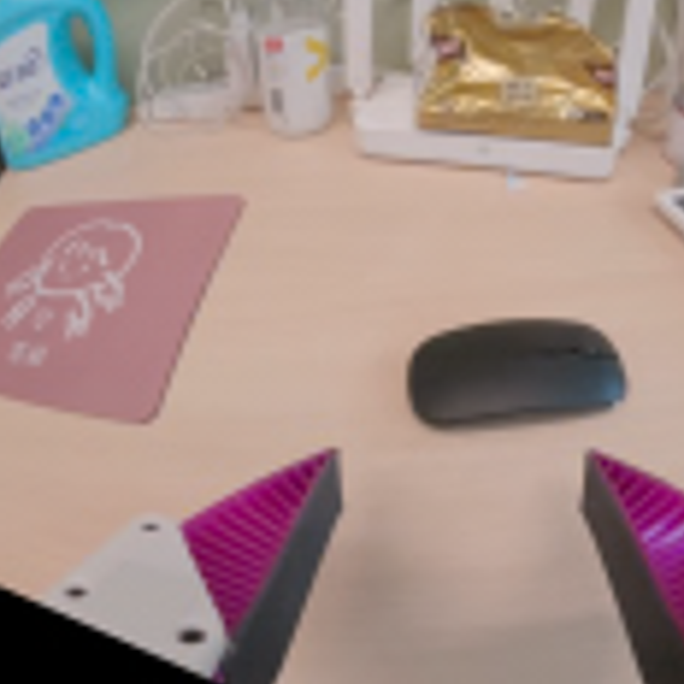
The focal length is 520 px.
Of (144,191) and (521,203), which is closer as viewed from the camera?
(521,203)

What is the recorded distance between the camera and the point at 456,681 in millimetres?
168

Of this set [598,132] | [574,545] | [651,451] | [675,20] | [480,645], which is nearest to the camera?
[480,645]

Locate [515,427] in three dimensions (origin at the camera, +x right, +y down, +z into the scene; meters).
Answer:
(0.083, 0.044, 0.242)

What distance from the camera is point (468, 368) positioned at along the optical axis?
0.242 metres

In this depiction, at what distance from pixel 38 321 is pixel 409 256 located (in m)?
0.278

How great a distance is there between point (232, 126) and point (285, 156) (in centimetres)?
10.2

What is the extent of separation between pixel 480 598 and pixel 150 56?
25.20 inches

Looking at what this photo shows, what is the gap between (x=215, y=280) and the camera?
0.339 meters

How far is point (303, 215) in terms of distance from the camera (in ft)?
1.237

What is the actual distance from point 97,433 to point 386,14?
487mm

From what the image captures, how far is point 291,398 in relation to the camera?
0.272 m

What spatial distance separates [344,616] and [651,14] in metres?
0.446

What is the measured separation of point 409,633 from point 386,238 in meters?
0.251

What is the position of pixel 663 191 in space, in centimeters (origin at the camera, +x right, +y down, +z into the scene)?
(24.0, -11.1, 32.4)

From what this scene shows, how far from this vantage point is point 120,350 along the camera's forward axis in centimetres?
30.5

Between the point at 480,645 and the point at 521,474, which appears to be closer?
the point at 480,645

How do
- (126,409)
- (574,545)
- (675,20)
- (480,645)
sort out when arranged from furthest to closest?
(675,20), (126,409), (574,545), (480,645)

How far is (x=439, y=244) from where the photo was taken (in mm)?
339

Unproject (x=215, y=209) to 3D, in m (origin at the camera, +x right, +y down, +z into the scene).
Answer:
(-0.104, -0.101, 0.394)

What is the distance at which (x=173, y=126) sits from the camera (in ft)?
1.697

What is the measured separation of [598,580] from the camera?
0.603 feet

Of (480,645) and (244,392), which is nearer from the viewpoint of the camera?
(480,645)
